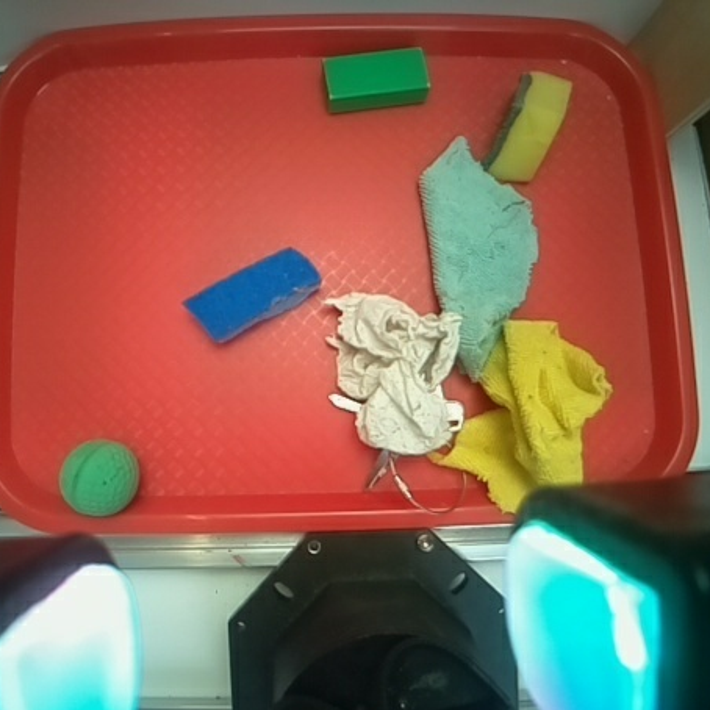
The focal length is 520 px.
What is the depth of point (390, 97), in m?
0.299
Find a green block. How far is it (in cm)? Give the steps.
Pixel: (376, 77)
Edges: (326, 86), (429, 74)
Apparent size = sqrt((429 - 326)^2 + (86 - 74)^2) = 104 px
Real size: about 6.1 cm
Depth = focal length * real size / apparent size = 520 * 6.1 / 104 = 30.5 cm
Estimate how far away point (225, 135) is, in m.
0.302
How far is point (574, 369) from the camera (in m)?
0.249
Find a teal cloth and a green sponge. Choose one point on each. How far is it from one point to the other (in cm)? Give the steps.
Teal cloth: pixel (479, 252), depth: about 28.8 cm
Green sponge: pixel (534, 127), depth: about 26.9 cm
Offset in the image plane: about 6.9 cm
Depth offset = 28.8 - 26.9 = 1.9 cm
Total distance = sqrt(offset in the image plane^2 + depth offset^2) = sqrt(6.9^2 + 1.9^2) = 7.2 cm
